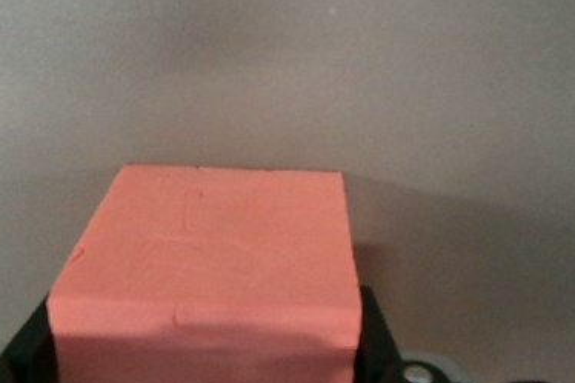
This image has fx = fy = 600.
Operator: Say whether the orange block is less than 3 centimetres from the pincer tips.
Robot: No
